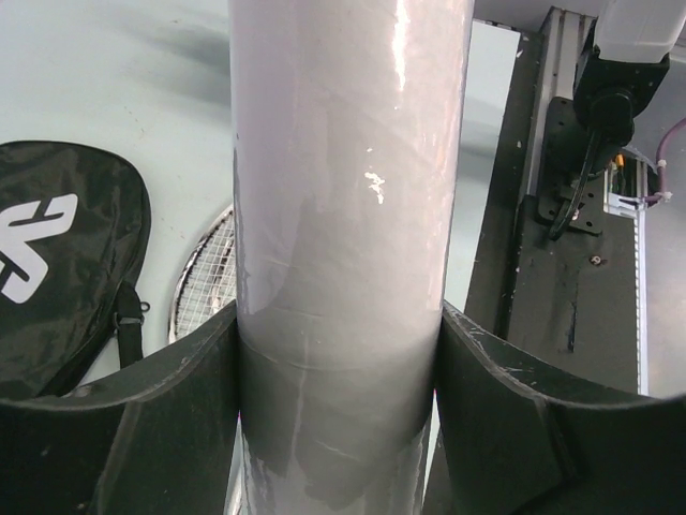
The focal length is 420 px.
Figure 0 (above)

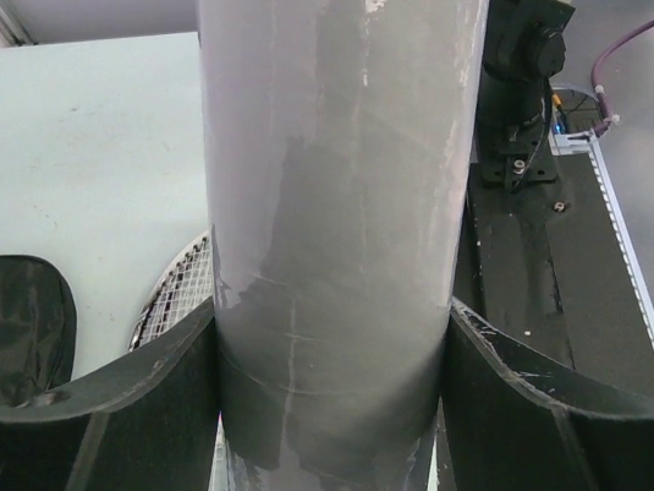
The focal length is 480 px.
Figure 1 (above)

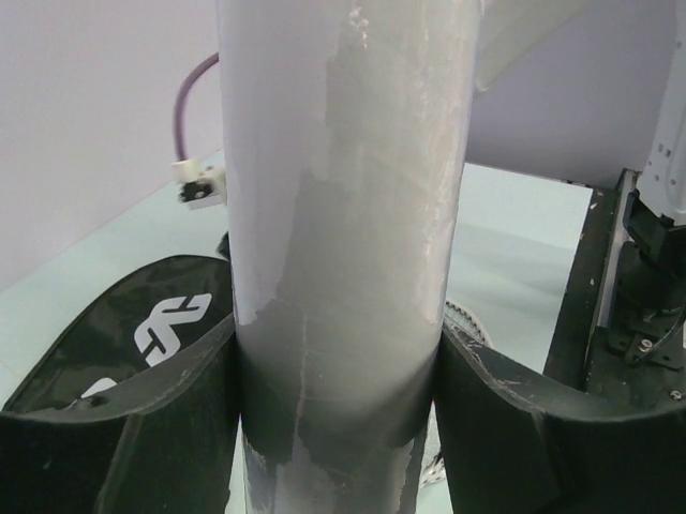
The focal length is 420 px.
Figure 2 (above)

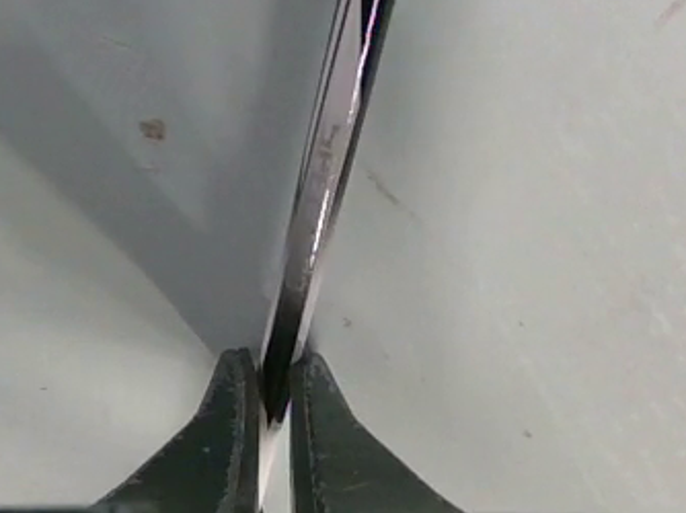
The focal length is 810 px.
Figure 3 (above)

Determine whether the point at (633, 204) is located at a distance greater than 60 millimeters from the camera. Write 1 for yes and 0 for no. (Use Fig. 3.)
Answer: 1
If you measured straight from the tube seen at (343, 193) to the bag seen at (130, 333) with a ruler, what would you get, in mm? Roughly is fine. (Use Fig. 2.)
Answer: 508 millimeters
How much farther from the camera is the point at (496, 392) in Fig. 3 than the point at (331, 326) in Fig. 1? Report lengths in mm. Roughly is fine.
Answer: 49 millimeters
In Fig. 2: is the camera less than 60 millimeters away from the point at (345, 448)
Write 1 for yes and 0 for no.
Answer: 0
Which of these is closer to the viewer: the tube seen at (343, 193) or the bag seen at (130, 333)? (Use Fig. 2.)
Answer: The tube
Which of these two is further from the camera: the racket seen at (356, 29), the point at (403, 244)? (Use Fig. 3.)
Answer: The point at (403, 244)
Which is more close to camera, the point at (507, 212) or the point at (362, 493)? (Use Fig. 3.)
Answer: The point at (362, 493)
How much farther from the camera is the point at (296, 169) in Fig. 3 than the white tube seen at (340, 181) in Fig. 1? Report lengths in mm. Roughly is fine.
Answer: 38 millimeters
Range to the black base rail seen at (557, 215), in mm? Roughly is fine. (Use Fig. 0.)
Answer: 435 millimeters
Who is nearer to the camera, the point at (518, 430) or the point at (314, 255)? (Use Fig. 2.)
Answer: The point at (518, 430)
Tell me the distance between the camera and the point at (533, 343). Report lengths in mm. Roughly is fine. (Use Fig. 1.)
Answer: 358 millimeters
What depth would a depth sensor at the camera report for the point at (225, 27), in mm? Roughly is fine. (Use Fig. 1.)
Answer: 84 millimeters
